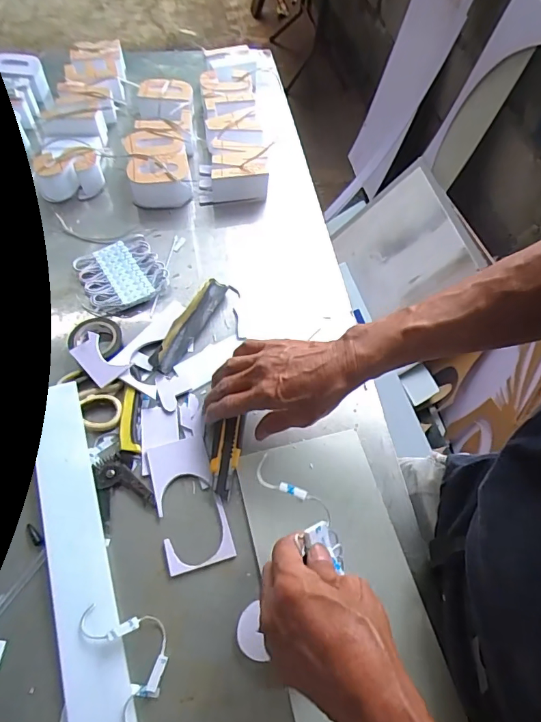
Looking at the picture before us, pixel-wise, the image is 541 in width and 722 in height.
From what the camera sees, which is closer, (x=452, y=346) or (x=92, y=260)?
(x=452, y=346)

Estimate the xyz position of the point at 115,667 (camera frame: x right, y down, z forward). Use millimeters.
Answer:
(-131, 260, 382)

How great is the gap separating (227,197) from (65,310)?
10.97 inches

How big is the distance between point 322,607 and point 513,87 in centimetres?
132.6

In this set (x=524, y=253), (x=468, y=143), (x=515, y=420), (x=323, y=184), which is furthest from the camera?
(x=323, y=184)

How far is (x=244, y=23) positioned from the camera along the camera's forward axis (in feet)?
7.744

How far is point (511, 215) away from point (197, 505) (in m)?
1.203

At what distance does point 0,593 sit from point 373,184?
1697 mm

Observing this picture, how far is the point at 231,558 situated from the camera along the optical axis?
42.8 centimetres

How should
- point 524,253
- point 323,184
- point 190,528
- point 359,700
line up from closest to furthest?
point 359,700
point 524,253
point 190,528
point 323,184

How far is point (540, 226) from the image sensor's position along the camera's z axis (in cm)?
113.9

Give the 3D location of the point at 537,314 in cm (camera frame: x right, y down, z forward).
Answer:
(21.7, -3.8, 36.6)

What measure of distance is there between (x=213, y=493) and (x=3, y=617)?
210 mm

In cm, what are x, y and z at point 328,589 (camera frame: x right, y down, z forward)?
(3.8, 15.0, 29.5)

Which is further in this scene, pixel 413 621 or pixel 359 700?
pixel 413 621

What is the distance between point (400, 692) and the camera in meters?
0.250

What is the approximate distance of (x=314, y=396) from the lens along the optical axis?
41.4 centimetres

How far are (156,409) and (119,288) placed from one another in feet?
0.566

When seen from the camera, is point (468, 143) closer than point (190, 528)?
No

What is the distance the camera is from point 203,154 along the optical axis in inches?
27.18

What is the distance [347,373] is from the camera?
1.336 feet

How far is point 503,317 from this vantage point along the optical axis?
37.3 cm

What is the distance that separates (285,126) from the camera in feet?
2.336
